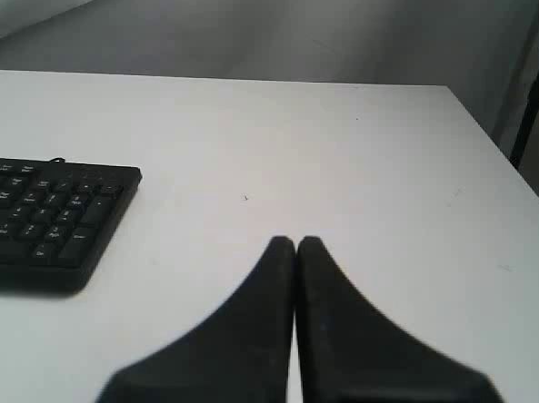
<question>How much does the wrist need to advance for the fingertips to be even with the keyboard at pixel 64,208? Use centimeters.</question>
<answer>21.9 cm.</answer>
<question>How big is the sideways gap from the hand to the keyboard at pixel 64,208, and which way? Use centimeters.</question>
<answer>17.5 cm left.</answer>
